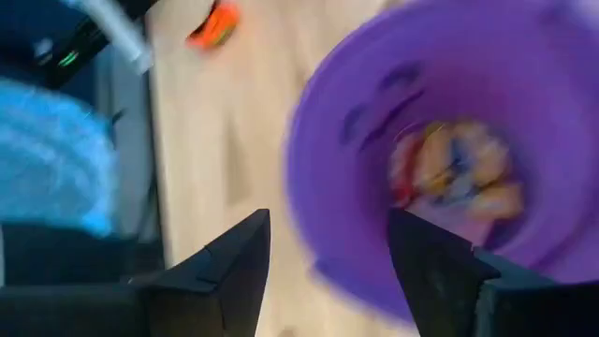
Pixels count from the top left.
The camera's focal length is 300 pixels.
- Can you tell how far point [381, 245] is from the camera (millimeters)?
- Approximately 204 mm.
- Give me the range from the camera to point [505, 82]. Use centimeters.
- I'd estimate 15.6 cm.
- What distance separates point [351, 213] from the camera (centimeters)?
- Its depth is about 21.0 cm.
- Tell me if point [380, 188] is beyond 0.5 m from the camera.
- no
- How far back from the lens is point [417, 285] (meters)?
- Roughly 0.084 m from the viewpoint.
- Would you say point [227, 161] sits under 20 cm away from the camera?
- no
